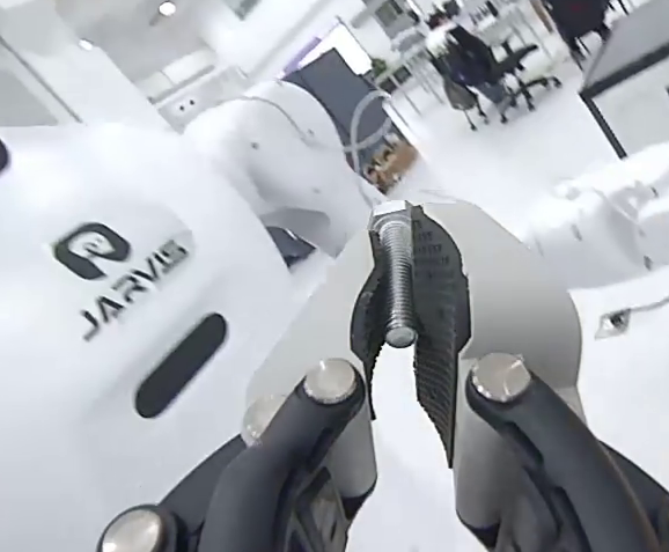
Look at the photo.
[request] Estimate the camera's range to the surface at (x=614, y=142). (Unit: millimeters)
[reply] ~902mm
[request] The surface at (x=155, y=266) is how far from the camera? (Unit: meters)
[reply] ~0.339m
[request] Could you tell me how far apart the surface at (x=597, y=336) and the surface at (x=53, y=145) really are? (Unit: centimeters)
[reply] ~171.9cm
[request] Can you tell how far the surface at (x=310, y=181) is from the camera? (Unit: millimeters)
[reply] ~523mm
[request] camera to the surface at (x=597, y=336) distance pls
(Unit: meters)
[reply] ~1.736m
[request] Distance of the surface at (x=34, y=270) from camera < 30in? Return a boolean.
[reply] true
